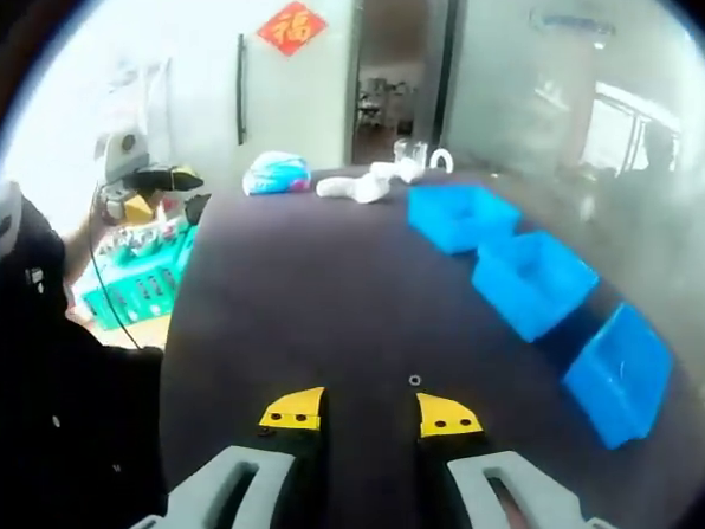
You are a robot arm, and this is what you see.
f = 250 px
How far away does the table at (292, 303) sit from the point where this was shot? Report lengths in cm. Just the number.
25
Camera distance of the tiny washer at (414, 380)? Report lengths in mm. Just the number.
185
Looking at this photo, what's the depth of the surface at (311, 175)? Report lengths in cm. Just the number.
59
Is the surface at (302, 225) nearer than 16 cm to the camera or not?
No.
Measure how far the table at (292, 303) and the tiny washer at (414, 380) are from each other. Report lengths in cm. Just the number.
14
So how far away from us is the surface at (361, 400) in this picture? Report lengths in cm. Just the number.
17
